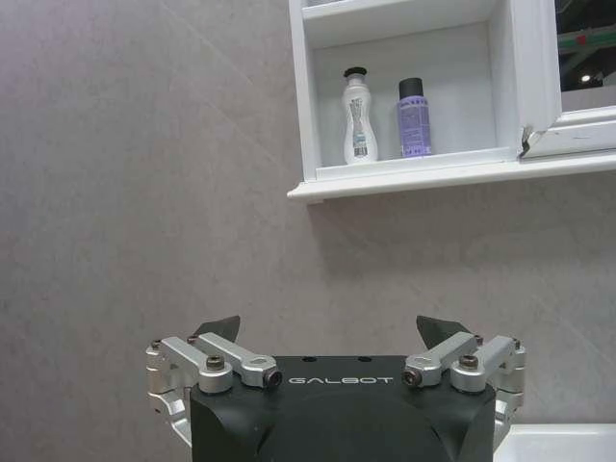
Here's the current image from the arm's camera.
1. Compare point <507, 186> with point <60, 320>: which one is closer to the camera? Answer in JSON.
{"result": "point <507, 186>"}
2. Compare point <396, 342> with point <467, 174>: which one is closer to the camera? Answer in JSON.
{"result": "point <467, 174>"}
3. Compare point <141, 94> with point <579, 414>: which one is closer to the camera? Answer in JSON.
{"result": "point <579, 414>"}
4. please estimate depth for point <154, 329>
Answer in centimetres. Answer in JSON.
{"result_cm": 70.0}
5. Work out how far point <467, 174> is from point <396, 342>. Answer in centimetres. Answer in JSON.
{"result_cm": 29.4}
6. Please estimate how far point <154, 329> lies from point <579, 414>. Answer in centimetres. Answer in JSON.
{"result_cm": 71.5}
